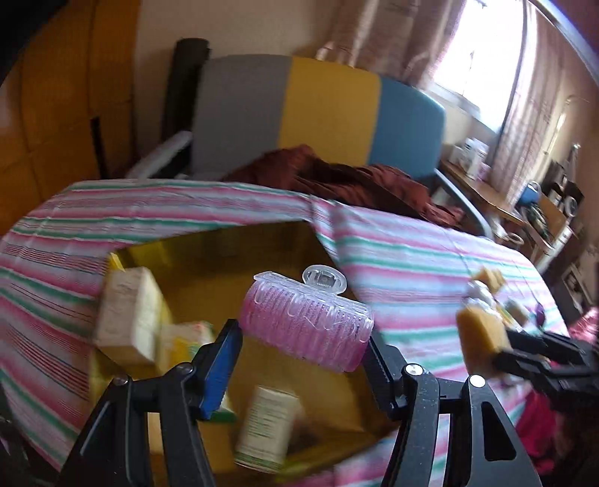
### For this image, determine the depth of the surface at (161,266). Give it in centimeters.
approximately 27.3 centimeters

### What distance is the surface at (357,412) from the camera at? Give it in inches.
approximately 7.7 inches

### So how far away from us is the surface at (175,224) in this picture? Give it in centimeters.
approximately 35.0 centimeters

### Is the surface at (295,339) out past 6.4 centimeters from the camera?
yep

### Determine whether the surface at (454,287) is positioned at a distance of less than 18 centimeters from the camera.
nope

